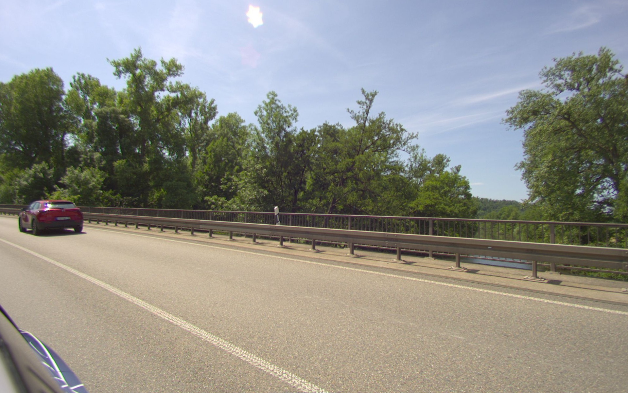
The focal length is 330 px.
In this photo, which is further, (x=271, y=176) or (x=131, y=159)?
(x=131, y=159)

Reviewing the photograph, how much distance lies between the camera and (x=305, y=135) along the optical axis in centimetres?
3467

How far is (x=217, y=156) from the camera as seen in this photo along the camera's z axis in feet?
228

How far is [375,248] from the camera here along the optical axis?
358 inches

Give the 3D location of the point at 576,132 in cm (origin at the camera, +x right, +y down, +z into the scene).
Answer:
(4189, -950, 5105)

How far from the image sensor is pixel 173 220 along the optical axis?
16362 millimetres

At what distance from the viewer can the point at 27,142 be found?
190ft

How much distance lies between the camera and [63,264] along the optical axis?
797 cm

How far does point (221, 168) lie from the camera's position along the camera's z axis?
231 ft

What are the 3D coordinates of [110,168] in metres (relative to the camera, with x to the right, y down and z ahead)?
(-32.81, -4.33, 53.87)

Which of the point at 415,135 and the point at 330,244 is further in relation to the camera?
the point at 415,135

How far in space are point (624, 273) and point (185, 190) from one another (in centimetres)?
6011

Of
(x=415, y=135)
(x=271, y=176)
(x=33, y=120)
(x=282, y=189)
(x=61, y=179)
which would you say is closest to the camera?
(x=415, y=135)

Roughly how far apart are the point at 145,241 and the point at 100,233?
16.7 ft

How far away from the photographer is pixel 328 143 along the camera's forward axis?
1132 inches

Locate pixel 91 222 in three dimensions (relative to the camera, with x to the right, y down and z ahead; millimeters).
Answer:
(-9368, 1147, 14059)

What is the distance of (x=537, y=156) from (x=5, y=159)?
89.9m

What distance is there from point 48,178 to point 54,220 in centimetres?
4719

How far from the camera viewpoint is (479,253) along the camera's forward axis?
20.4 ft

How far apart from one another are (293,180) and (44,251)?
24.3 m

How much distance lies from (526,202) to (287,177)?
134ft

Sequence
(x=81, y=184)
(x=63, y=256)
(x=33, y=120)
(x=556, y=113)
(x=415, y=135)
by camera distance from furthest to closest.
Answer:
(x=33, y=120)
(x=81, y=184)
(x=556, y=113)
(x=415, y=135)
(x=63, y=256)

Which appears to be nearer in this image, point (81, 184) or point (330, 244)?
point (330, 244)
